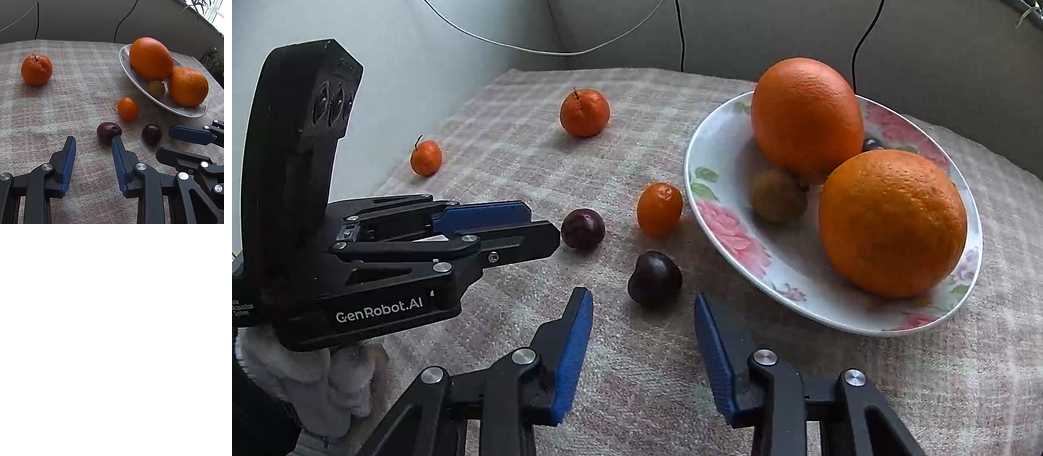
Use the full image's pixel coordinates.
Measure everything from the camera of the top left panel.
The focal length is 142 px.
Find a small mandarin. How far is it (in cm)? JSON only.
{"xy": [127, 108], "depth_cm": 15.8}
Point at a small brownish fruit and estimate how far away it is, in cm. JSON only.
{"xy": [156, 89], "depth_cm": 18.5}
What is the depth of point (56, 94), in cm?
17.1
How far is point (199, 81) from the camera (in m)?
0.160
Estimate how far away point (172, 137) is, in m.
0.150
